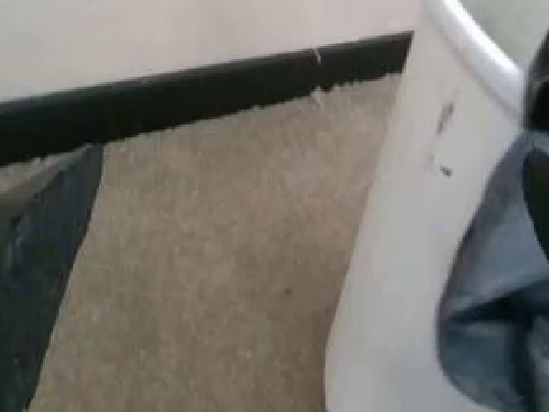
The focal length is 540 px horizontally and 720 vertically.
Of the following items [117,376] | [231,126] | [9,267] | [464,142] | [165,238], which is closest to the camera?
[9,267]

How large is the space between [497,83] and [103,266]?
348mm

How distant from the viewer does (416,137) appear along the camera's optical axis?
0.29 metres

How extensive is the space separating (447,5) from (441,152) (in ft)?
0.18

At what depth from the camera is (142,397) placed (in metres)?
0.41

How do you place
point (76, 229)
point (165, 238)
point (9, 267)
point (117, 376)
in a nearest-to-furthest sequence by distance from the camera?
point (9, 267)
point (76, 229)
point (117, 376)
point (165, 238)

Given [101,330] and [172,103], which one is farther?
[172,103]

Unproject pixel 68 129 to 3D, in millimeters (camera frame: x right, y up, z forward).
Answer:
(-200, 56, 516)

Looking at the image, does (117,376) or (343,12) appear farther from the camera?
(343,12)

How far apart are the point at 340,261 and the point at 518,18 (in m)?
0.24

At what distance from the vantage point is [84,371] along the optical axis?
1.329 ft

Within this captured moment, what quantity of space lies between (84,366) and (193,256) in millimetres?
127

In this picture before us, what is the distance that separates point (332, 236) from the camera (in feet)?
1.85

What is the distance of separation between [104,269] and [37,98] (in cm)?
14.0

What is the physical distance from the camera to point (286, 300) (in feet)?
1.63

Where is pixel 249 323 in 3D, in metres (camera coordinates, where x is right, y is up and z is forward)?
(-0.021, -0.077, 0.472)

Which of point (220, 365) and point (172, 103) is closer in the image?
point (220, 365)

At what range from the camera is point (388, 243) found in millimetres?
324

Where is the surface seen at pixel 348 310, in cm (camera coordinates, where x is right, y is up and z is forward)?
(5.4, -5.7, 39.0)

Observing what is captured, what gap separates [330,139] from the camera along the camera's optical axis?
0.67 meters

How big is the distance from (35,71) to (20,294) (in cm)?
43.4

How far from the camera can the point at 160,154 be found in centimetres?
56.4

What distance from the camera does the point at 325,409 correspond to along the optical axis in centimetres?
44.2
